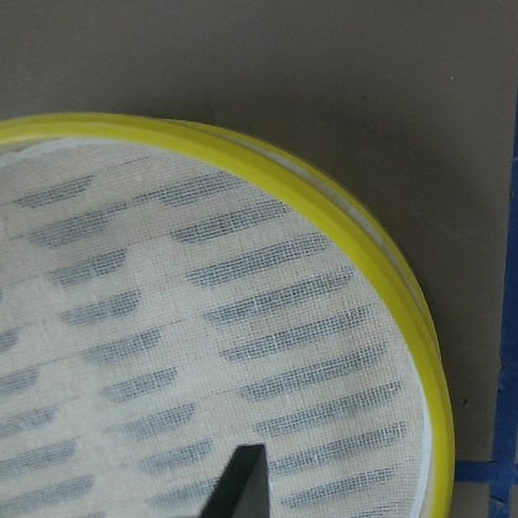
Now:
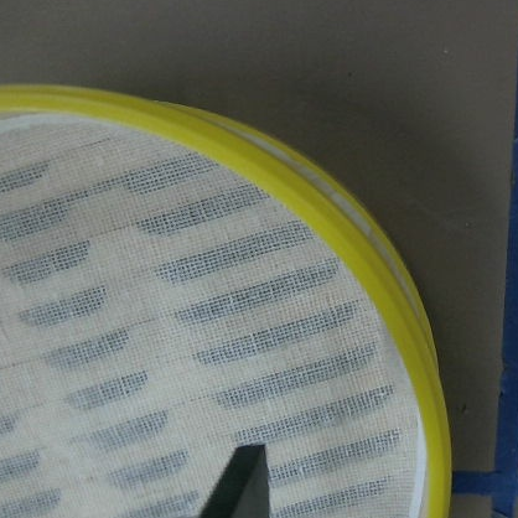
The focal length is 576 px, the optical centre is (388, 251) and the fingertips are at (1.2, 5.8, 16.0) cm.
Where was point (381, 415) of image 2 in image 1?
[389, 408]
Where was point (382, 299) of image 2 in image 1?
[394, 303]
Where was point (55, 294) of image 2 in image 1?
[94, 296]
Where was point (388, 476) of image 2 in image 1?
[396, 464]
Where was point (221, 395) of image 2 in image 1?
[244, 390]
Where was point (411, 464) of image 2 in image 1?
[416, 453]
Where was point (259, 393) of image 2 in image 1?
[279, 388]
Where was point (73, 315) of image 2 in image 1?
[111, 316]
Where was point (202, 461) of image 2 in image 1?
[226, 450]
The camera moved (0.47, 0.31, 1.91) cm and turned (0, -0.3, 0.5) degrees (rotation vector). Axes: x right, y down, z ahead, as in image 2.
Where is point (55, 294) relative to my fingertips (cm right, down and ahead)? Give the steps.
In image 1: (94, 296)
Lens distortion: small
Without the rotation = (94, 296) rotated by (0, 0.3, -0.5) degrees = (98, 298)
Disparity in x = 98 - 55 = 43 px
Pixels from centre = 98 - 388 = -290 px
Depth = (focal length × move right - pixels from centre × move ahead) / disparity = (576 × 0.47 - (-290) × 1.91) / 43 = (270.72 - (-553.9)) / 43 = 824.62 / 43 = 19.2 cm
Right of the camera = (x - centre x) × depth / focal length = (55 - 388) × 19.2 / 576 = -11.1 cm
Down from the camera = (y - centre y) × depth / focal length = (294 - 251) × 19.2 / 576 = 1.4 cm
Offset = (right, down, depth) - fingertips = (-11.1, 1.4, 19.2) - (1.2, 5.8, 16.0) = (-12.3, -4.4, 3.2) cm
Between the fingers? no
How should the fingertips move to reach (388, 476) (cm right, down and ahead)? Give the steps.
In image 1: (396, 464)
Lens distortion: small
Without the rotation = (396, 464) rotated by (0, 0.3, -0.5) degrees = (401, 464)
Disparity in x = 401 - 388 = 13 px
Pixels from centre = 401 - 388 = 13 px
Depth = (focal length × move right - pixels from centre × move ahead) / disparity = (576 × 0.47 - 13 × 1.91) / 13 = (270.72 - 24.83) / 13 = 245.89 / 13 = 18.9 cm
Right of the camera = (x - centre x) × depth / focal length = (388 - 388) × 18.9 / 576 = 0.0 cm
Down from the camera = (y - centre y) × depth / focal length = (476 - 251) × 18.9 / 576 = 7.4 cm
Offset = (right, down, depth) - fingertips = (0.0, 7.4, 18.9) - (1.2, 5.8, 16.0) = (-1.2, 1.6, 2.9) cm
Between the fingers? no
